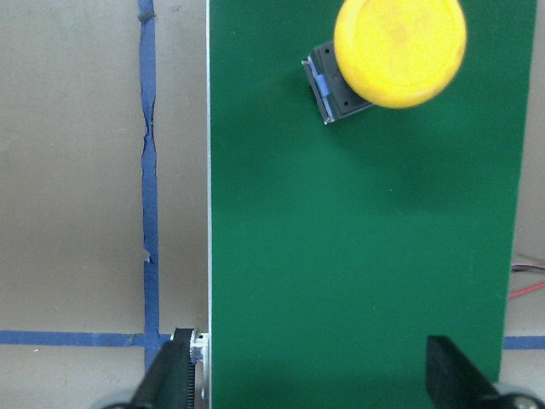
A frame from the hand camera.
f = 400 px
What lateral offset separates the yellow button from the gripper's fingertips? Use cm. Answer in JSON. Use signs: + is right.
=> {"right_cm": 2.8}
On the wrist camera, does the arm need to shift up or down to be pointed dead at the yellow button? Answer in JSON.
=> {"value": "up"}
